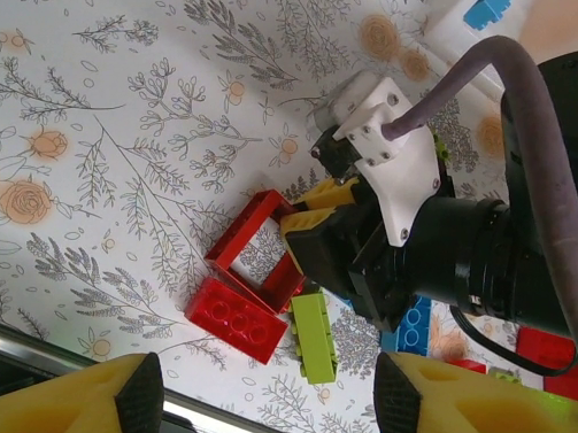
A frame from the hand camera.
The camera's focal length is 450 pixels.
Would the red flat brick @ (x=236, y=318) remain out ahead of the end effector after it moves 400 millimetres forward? No
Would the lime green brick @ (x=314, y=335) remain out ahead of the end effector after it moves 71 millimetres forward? Yes
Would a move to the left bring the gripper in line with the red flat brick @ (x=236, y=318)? Yes
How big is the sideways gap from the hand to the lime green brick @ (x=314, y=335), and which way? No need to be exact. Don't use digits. Thirty-five millimetres right
